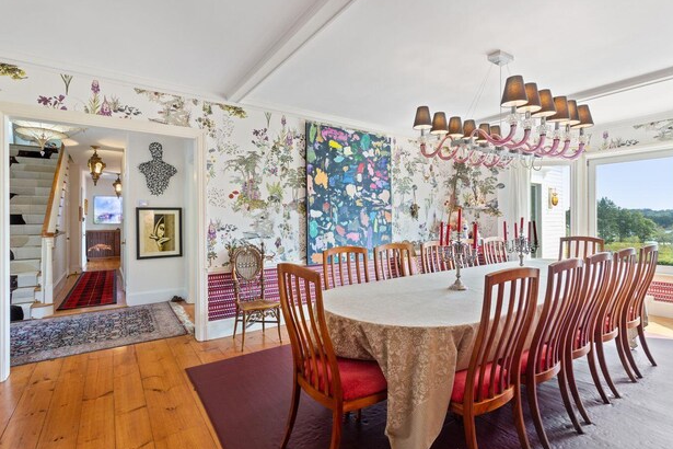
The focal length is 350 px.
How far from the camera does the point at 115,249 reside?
1061cm

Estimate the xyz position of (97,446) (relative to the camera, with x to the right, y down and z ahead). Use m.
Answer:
(-1.28, 1.19, 1.88)

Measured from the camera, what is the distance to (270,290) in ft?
12.9

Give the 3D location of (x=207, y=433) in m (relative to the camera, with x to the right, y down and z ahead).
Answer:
(-0.74, 1.20, 2.01)

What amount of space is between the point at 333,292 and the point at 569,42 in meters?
2.39

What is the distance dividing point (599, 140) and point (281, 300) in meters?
5.11

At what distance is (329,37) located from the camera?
2380 mm

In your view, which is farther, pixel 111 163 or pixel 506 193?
pixel 111 163

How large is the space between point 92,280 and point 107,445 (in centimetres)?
599

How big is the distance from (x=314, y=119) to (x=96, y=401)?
10.9 ft

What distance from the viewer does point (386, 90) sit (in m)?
3.41

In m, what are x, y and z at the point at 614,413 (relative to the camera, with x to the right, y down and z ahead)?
(1.72, 1.17, 2.19)

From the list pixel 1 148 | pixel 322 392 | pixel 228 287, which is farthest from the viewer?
pixel 228 287

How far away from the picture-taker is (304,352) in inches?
70.6

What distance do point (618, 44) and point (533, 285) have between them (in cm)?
217

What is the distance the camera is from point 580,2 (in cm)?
200

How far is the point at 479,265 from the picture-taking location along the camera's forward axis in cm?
369

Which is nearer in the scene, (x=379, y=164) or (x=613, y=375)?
(x=613, y=375)

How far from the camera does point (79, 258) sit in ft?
26.0

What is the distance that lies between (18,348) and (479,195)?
6.04 m

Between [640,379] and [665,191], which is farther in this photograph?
[665,191]

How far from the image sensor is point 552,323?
1.83 m

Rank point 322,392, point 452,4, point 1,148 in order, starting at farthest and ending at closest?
point 1,148, point 452,4, point 322,392
